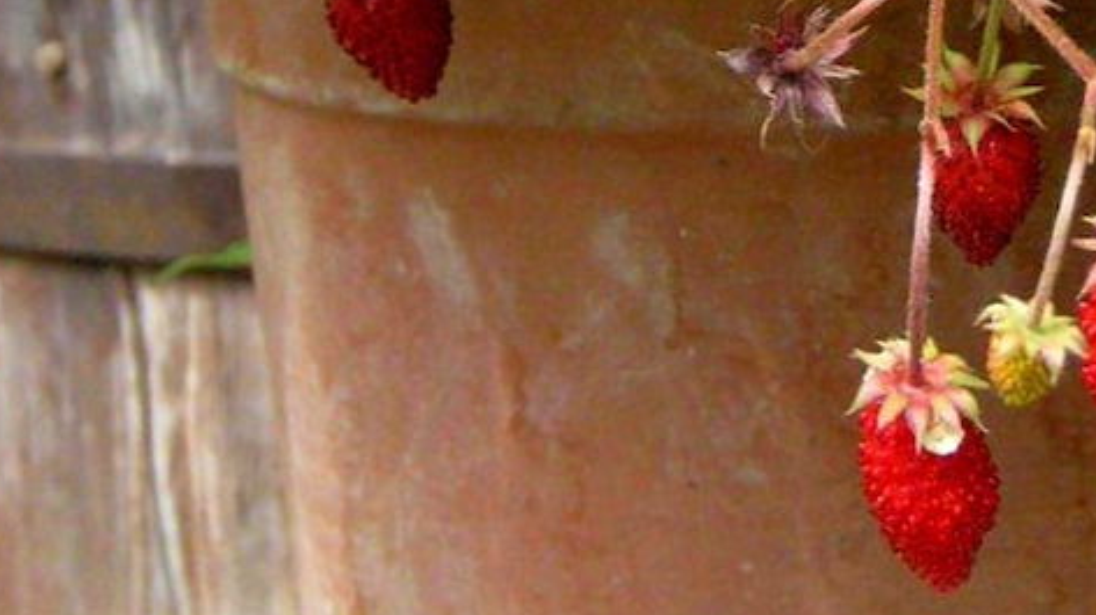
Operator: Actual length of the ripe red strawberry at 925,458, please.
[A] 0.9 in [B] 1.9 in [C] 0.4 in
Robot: [A] 0.9 in
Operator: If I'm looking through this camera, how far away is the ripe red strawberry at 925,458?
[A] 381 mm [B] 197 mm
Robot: [A] 381 mm
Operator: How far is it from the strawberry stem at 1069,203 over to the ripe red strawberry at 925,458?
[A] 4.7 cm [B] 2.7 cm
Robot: [B] 2.7 cm
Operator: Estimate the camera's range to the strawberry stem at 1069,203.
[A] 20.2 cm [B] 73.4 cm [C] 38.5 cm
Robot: [C] 38.5 cm
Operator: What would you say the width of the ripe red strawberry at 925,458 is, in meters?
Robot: 0.012 m
